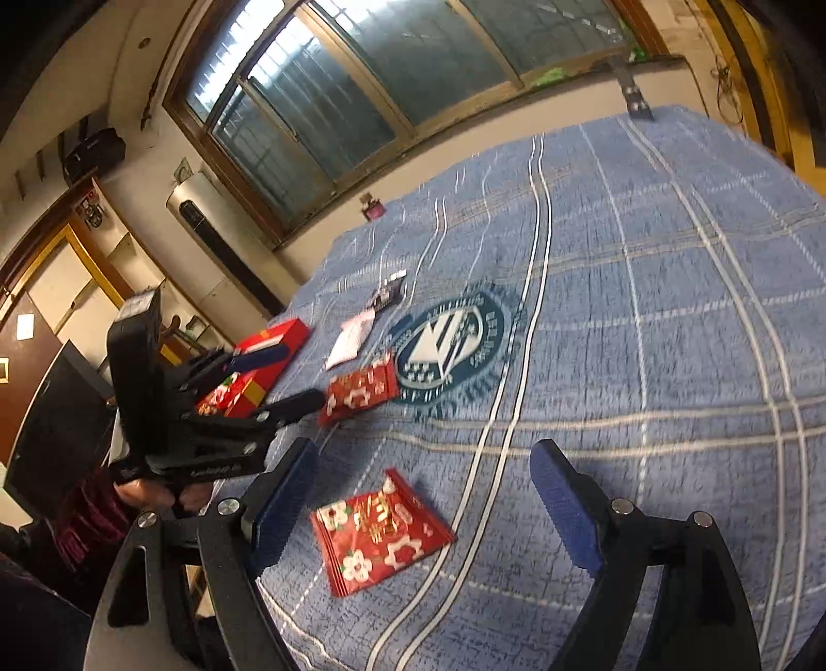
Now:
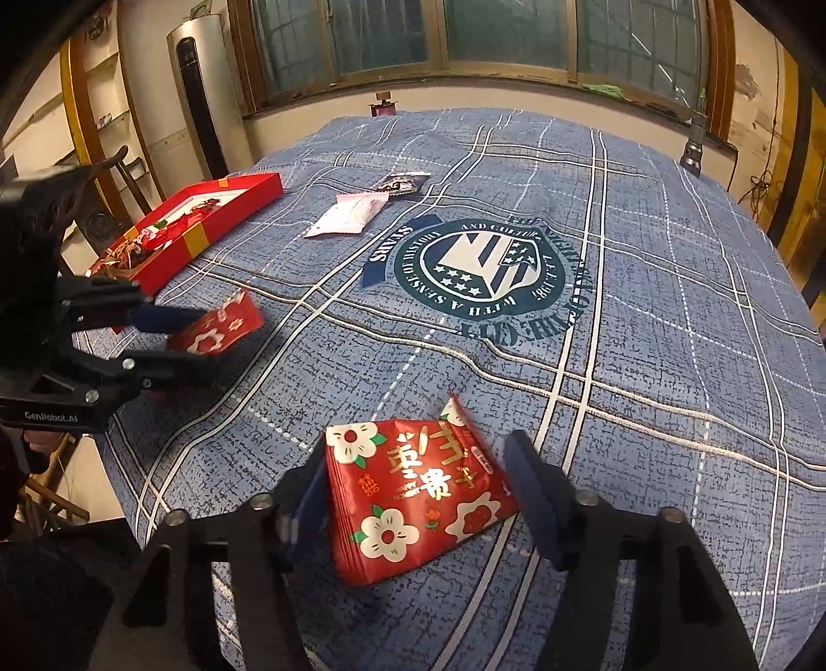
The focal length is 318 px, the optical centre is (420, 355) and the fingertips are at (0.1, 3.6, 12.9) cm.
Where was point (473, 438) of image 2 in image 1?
[401, 498]
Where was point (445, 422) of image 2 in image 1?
[381, 491]
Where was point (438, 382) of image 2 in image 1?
[396, 463]
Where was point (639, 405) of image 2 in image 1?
[563, 432]
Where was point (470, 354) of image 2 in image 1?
[418, 436]
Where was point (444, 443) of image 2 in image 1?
[379, 506]
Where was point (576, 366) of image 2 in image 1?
[505, 414]
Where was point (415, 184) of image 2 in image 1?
[392, 290]
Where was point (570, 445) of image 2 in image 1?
[493, 487]
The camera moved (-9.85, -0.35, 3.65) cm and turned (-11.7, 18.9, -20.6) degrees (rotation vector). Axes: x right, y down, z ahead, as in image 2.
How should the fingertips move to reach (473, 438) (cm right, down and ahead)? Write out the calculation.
In image 1: (401, 498)
Lens distortion: small
Without the rotation = (401, 498) rotated by (11.7, -18.9, 20.6) degrees = (255, 401)
Disparity in x = 255 − 473 = -218 px
Pixels from centre = 255 − 420 = -165 px
Depth = (focal length × move right − pixels from centre × move ahead) / disparity = (318 × (-9.85) − (-165) × 3.65) / (-218) = (-3132.3 − (-602.25)) / (-218) = -2530.05 / (-218) = 11.6 cm
Right of the camera = (x − centre x) × depth / focal length = (473 − 420) × 11.6 / 318 = 1.9 cm
Down from the camera = (y − centre y) × depth / focal length = (438 − 355) × 11.6 / 318 = 3.0 cm
Offset = (right, down, depth) − fingertips = (1.9, 3.0, 11.6) − (0.1, 3.6, 12.9) = (1.8, -0.6, -1.3) cm
Between the fingers? yes
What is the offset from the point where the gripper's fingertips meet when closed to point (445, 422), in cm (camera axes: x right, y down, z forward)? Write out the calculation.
In image 1: (381, 491)
Lens distortion: small
Without the rotation = (381, 491) rotated by (11.7, -18.9, 20.6) degrees = (235, 389)
Disparity in x = 235 − 445 = -210 px
Pixels from centre = 235 − 420 = -185 px
Depth = (focal length × move right − pixels from centre × move ahead) / disparity = (318 × (-9.85) − (-185) × 3.65) / (-210) = (-3132.3 − (-675.25)) / (-210) = -2457.05 / (-210) = 11.7 cm
Right of the camera = (x − centre x) × depth / focal length = (445 − 420) × 11.7 / 318 = 0.9 cm
Down from the camera = (y − centre y) × depth / focal length = (422 − 355) × 11.7 / 318 = 2.5 cm
Offset = (right, down, depth) − fingertips = (0.9, 2.5, 11.7) − (0.1, 3.6, 12.9) = (0.8, -1.1, -1.2) cm
Between the fingers? maybe
